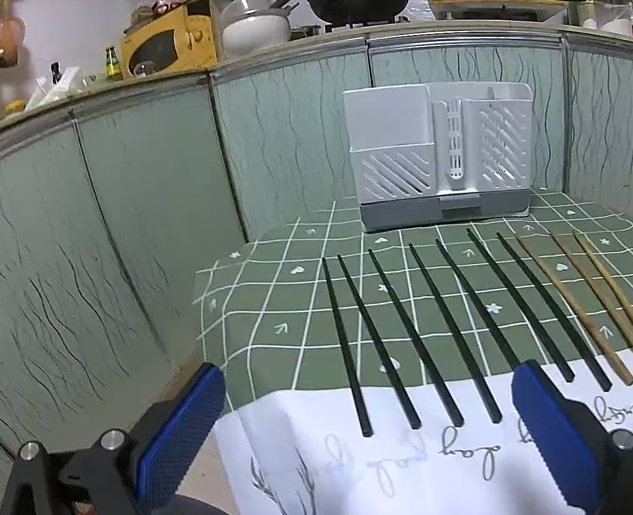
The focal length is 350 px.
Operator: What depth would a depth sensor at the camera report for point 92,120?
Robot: 55.2 centimetres
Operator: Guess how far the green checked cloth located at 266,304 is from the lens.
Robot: 34.7 centimetres
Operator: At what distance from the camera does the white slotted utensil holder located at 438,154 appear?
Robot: 39.8 centimetres
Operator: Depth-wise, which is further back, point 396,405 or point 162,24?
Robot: point 162,24
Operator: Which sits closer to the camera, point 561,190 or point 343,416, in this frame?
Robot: point 343,416
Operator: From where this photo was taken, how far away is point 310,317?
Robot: 32.0 centimetres
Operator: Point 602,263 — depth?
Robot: 28.8 centimetres
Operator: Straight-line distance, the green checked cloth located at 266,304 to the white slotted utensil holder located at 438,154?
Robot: 27.1 centimetres
